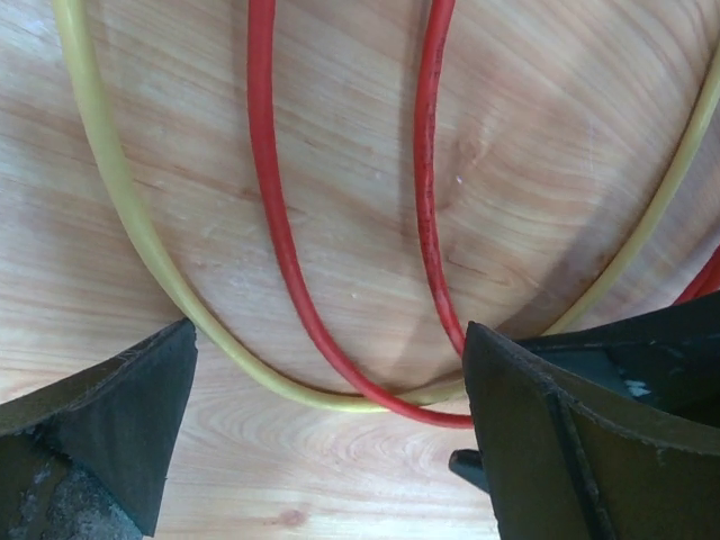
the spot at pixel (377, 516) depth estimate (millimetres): 245
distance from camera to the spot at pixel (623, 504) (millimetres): 71
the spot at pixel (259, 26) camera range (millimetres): 112
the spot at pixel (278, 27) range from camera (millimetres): 118
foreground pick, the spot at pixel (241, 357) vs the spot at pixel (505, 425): spot at pixel (505, 425)
